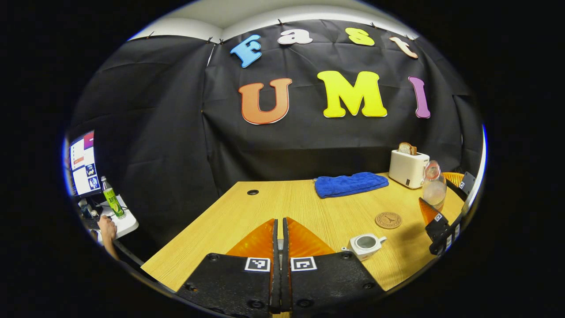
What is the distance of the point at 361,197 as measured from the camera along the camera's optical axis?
0.48m

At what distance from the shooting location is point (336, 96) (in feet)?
1.98

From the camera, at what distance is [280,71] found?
2.183 feet

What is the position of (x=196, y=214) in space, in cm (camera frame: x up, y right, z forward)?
(-37.8, -51.8, 69.5)

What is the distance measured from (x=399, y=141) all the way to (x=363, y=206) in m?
0.47

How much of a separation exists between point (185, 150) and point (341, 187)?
32.14 inches

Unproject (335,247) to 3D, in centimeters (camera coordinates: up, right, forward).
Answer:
(-23.2, 12.8, 25.7)

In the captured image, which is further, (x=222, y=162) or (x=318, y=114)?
(x=222, y=162)

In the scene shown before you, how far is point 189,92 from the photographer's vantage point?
0.63 metres

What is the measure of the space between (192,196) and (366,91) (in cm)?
116.0

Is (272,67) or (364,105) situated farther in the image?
(272,67)

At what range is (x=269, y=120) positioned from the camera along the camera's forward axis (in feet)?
2.33

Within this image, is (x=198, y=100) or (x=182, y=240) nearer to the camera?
(x=182, y=240)

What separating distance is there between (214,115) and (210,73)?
15.33 inches

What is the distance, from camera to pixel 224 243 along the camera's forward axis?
282 mm

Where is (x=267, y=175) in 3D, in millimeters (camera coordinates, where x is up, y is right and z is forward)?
(-94, -74, 773)

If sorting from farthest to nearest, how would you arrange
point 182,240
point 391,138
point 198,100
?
point 198,100, point 391,138, point 182,240

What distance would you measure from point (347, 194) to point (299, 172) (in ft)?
0.97

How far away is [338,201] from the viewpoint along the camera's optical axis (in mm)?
483

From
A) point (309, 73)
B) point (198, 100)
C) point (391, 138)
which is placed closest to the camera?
point (391, 138)

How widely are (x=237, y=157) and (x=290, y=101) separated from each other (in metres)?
0.46

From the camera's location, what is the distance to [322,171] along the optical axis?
2.325 feet

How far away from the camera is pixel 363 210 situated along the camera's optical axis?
39.2 centimetres
